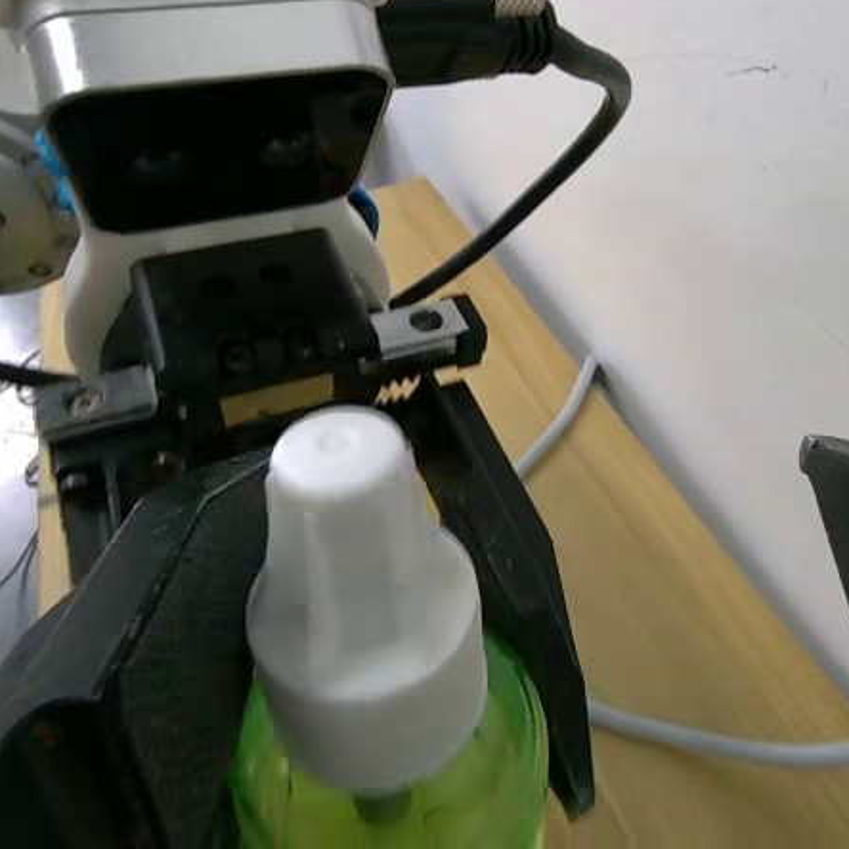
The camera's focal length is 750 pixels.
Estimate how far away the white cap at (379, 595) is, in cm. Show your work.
True size ≈ 2.4 cm
Endpoints: (247, 622), (474, 577)
Apparent size = √((474 − 247)² + (622 − 577)²) = 231 px
Depth = focal length × true size ÷ apparent size = 750 × 2.4 ÷ 231 = 7.8 cm
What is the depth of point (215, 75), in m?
0.087
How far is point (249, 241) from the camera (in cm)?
13.1
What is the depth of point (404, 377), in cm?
13.7
